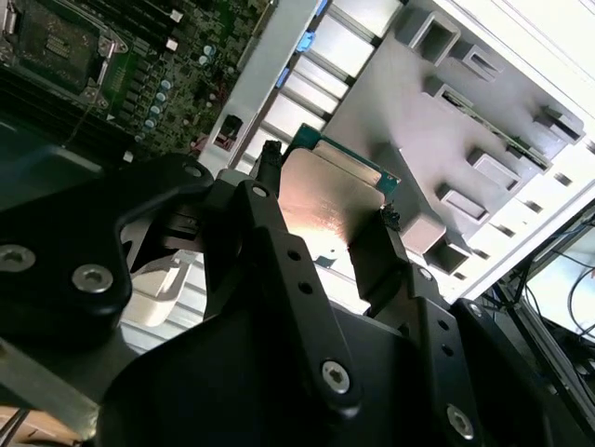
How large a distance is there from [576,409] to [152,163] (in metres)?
1.37

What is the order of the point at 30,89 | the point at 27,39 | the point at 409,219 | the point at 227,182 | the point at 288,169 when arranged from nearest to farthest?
the point at 227,182 → the point at 288,169 → the point at 409,219 → the point at 27,39 → the point at 30,89

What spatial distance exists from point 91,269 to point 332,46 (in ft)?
1.05

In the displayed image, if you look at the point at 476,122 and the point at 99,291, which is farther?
the point at 476,122

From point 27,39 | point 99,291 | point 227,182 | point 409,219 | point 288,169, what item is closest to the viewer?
point 99,291

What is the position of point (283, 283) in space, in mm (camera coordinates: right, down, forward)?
(-3, 13, 76)

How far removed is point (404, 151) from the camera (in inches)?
14.77

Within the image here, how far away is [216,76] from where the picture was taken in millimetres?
323

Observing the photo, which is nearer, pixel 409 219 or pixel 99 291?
pixel 99 291

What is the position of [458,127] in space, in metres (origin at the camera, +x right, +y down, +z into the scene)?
(0.160, -0.093, 0.360)

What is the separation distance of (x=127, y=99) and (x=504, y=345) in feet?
1.13

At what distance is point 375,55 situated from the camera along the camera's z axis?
12.93 inches

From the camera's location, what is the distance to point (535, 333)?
1141 mm

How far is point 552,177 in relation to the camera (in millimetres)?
396

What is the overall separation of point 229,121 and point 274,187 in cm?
8.7

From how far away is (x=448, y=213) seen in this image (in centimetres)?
41.3

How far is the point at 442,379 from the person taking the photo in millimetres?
75

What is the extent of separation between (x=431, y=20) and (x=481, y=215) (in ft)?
0.70

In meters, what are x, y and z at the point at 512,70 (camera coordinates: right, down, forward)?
(0.198, -0.138, 0.332)

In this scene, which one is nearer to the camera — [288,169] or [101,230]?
[101,230]

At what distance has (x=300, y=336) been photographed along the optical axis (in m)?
0.07

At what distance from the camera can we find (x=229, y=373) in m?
0.06

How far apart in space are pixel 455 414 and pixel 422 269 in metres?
0.06
